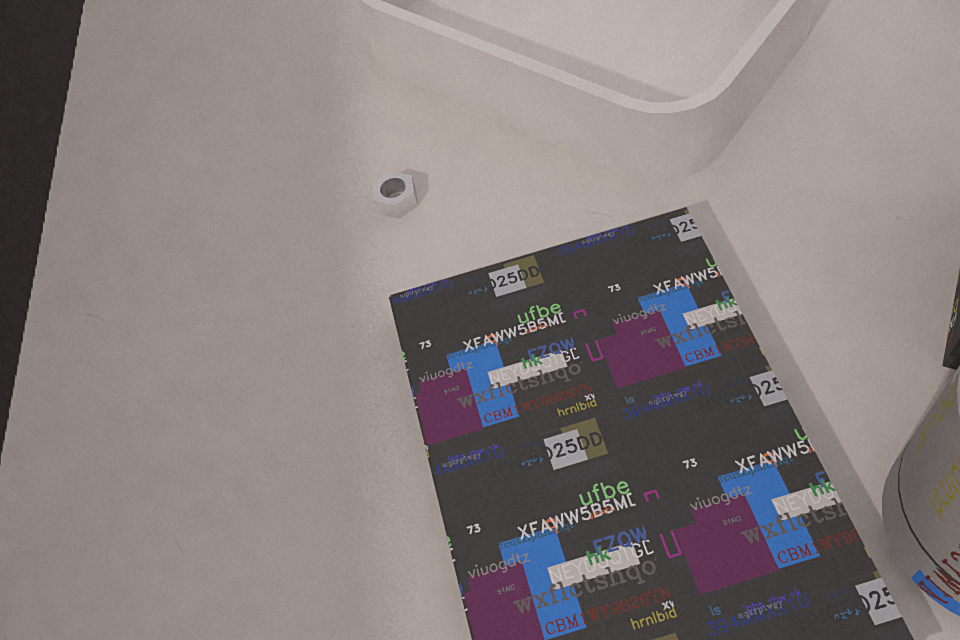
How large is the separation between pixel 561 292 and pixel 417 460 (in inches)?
3.50

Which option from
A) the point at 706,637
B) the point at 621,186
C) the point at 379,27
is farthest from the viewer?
the point at 379,27

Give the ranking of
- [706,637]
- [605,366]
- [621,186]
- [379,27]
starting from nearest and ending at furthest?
[706,637] → [605,366] → [621,186] → [379,27]

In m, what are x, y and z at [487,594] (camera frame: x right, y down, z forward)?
(0.003, 0.092, 0.287)

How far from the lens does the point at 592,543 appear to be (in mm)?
291

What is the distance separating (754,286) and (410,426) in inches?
6.12

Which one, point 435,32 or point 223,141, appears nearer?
point 435,32

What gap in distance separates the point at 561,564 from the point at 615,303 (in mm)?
107

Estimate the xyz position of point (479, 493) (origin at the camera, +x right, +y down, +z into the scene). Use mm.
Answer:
(0, 62, 307)

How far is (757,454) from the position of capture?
300mm

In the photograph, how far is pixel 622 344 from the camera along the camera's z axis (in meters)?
0.33

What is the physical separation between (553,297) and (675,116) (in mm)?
95

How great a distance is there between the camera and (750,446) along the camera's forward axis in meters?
0.30

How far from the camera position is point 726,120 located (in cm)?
38.4

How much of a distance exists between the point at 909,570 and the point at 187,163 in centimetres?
37.8

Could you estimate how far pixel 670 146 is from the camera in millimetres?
378

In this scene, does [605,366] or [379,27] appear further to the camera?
[379,27]

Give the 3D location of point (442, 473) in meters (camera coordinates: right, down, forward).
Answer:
(-0.014, 0.056, 0.313)

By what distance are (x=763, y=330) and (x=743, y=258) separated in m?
0.04

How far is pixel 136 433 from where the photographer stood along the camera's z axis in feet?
1.20

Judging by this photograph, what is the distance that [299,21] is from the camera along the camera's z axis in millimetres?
500

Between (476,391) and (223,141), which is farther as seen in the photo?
(223,141)

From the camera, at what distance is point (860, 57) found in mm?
421
